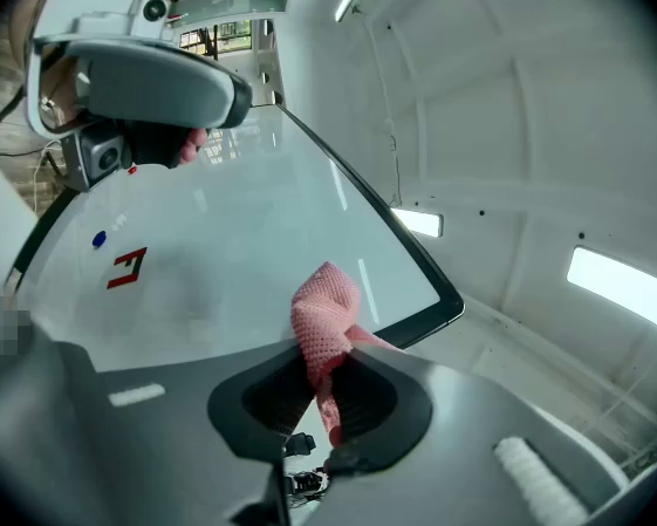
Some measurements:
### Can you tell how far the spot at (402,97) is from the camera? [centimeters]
Around 198.6cm.

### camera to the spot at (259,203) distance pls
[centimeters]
Around 20.4cm.

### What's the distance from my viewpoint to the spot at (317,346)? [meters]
Around 0.086m.

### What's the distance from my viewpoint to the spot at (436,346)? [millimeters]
Around 2423mm.

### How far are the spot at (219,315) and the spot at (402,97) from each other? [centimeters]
Around 341.4cm.

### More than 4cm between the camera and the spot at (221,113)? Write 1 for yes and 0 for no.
1

